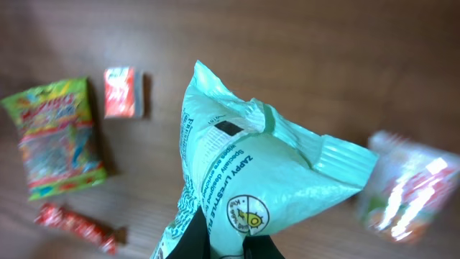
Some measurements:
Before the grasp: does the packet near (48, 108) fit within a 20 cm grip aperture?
Yes

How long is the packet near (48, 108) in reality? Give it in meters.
I'd say 0.179 m.

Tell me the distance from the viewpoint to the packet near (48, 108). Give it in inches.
It's roughly 14.7 in from the lens.

